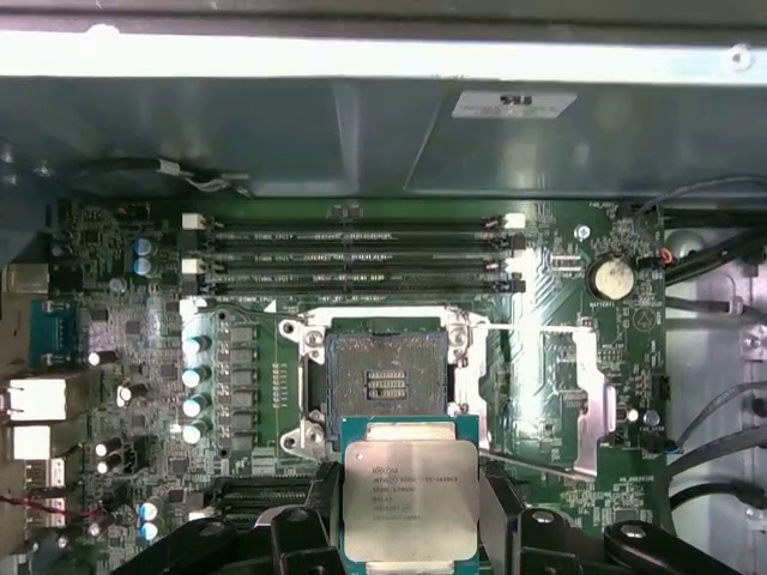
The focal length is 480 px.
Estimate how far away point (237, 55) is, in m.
0.083
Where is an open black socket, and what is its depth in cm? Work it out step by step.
Position in the image: (386, 377)
Endpoints: (325, 387), (450, 374)
Apparent size = √((450 - 325)² + (387 - 374)²) = 126 px
Real size ≈ 6.1 cm
Distance from the camera = focal length · real size / apparent size = 480 · 6.1 / 126 = 23.2 cm
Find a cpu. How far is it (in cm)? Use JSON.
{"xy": [411, 494], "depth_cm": 14.8}
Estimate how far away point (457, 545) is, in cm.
14.9
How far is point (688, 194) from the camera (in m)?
0.232
